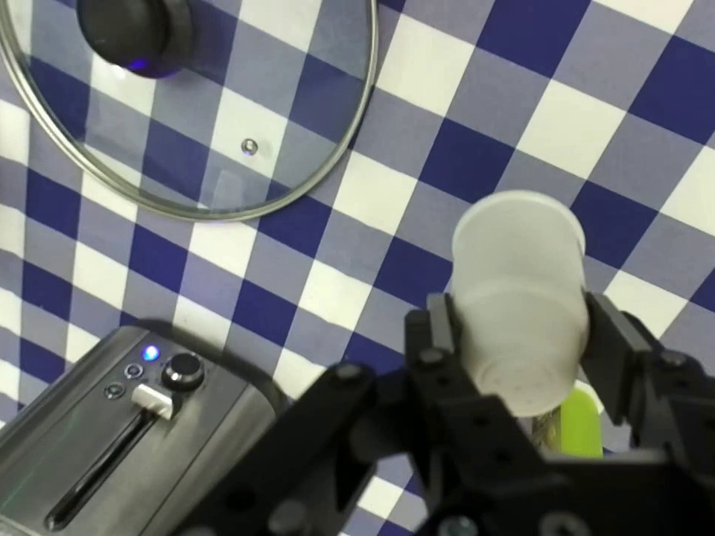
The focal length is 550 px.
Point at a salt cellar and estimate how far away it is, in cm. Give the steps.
Location: (520, 298)
Opposite edges: (454, 308), (585, 301)
Apparent size = √((585 - 454)² + (308 - 301)²) = 131 px
Physical size ≈ 3.7 cm
Depth = focal length × physical size / apparent size = 550 × 3.7 / 131 = 15.5 cm
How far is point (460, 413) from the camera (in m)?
0.100
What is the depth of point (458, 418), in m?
0.098
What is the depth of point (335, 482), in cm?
10.1
